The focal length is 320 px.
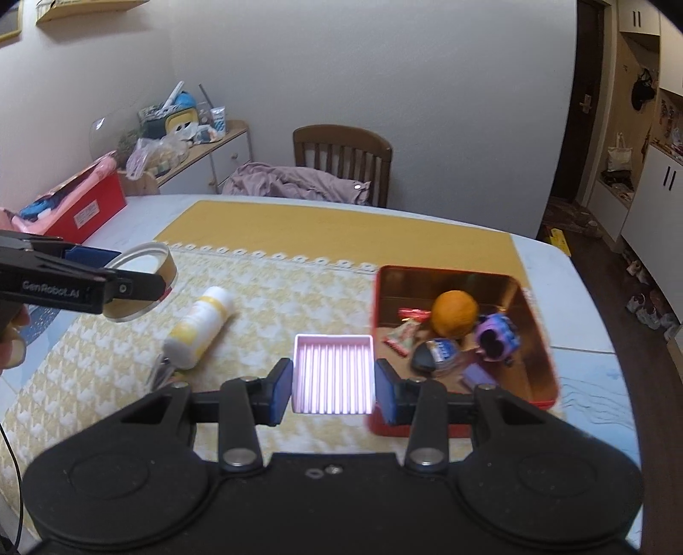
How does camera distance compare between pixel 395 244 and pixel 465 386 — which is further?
pixel 395 244

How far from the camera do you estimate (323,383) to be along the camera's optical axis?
14.7 centimetres

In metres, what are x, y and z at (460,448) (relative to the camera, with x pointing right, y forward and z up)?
(0.115, 0.248, -0.142)

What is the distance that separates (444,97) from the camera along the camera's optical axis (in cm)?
94.5

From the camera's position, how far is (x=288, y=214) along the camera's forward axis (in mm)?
592

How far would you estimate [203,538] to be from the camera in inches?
1.37

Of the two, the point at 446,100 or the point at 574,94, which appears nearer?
the point at 446,100

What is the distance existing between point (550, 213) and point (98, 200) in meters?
2.827

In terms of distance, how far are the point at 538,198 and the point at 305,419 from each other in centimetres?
129.9

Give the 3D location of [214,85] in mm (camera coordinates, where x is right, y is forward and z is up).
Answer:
(-500, 1055, 866)

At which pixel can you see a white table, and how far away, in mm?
[128,214], 667 mm

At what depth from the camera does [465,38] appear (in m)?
0.768

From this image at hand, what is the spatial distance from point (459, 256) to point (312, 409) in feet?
1.367

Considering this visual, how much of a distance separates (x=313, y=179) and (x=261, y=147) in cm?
37.1

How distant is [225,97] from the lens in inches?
42.87

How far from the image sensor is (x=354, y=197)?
94.4 cm

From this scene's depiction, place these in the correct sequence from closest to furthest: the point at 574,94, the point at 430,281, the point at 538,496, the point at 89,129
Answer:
the point at 538,496, the point at 430,281, the point at 89,129, the point at 574,94

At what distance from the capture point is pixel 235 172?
3.453 feet

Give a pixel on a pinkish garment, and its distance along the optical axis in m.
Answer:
(295, 182), 1.075 m
